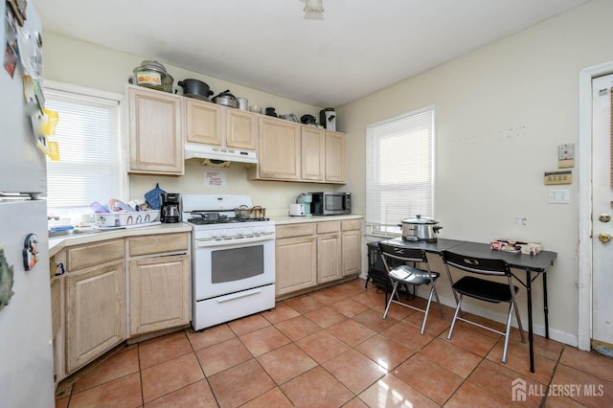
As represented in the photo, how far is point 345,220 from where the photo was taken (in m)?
3.46

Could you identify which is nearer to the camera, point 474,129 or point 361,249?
point 474,129

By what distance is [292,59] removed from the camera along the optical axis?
2.65m

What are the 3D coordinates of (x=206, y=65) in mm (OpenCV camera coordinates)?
(-1108, -1532, 2748)

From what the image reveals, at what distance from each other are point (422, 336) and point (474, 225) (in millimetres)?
1221

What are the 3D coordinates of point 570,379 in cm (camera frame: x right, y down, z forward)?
(171, 114, 161)

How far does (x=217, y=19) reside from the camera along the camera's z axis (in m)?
2.05

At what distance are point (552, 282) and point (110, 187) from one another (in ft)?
13.4

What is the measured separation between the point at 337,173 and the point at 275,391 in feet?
9.48

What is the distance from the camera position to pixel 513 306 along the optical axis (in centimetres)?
192

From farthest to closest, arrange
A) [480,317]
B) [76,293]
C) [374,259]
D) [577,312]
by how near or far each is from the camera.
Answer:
1. [374,259]
2. [480,317]
3. [577,312]
4. [76,293]

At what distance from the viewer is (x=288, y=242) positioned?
2906 millimetres

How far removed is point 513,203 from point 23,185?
3106 mm

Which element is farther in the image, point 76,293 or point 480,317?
point 480,317

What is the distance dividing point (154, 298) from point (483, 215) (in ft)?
10.2

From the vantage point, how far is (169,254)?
216 centimetres

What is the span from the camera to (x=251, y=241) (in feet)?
8.32

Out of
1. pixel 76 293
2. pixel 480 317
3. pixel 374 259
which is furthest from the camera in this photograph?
pixel 374 259

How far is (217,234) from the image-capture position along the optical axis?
7.61 ft

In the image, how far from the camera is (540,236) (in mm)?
2129

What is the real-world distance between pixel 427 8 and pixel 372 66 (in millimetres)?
876

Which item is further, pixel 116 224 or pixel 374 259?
pixel 374 259

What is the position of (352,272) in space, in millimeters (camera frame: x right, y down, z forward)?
(663, 978, 3545)
